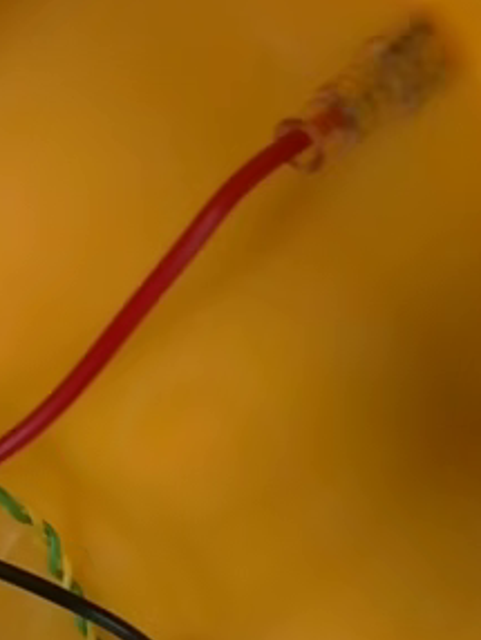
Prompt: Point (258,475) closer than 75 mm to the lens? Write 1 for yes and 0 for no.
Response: 0

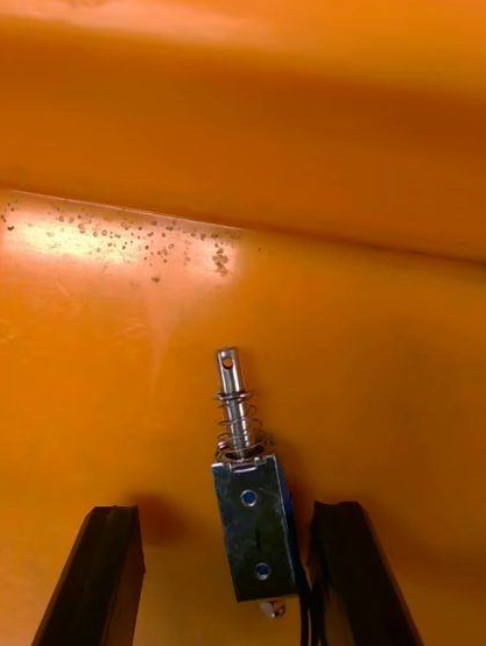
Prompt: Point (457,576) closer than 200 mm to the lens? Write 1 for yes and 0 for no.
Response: 1

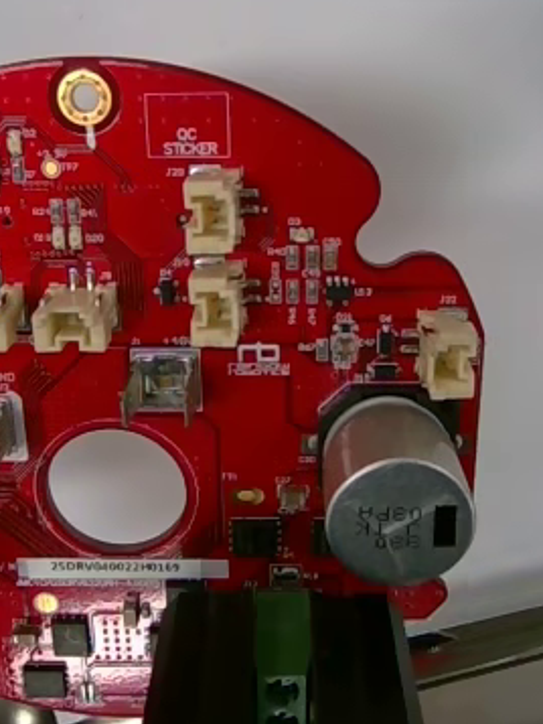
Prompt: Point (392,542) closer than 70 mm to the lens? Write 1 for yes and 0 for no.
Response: 0

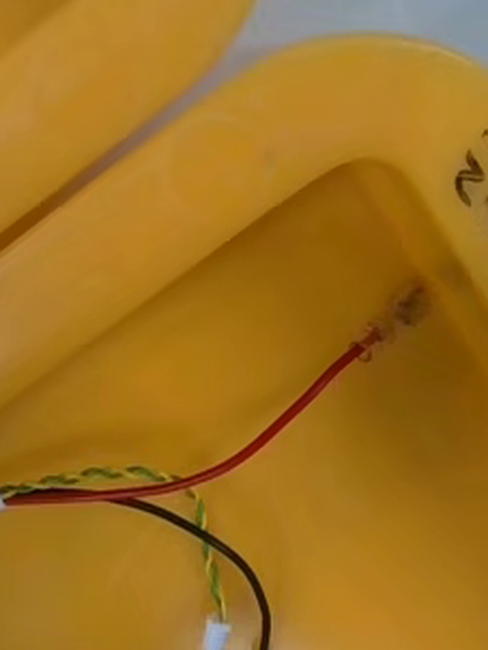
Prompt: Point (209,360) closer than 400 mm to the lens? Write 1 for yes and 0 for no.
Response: 1

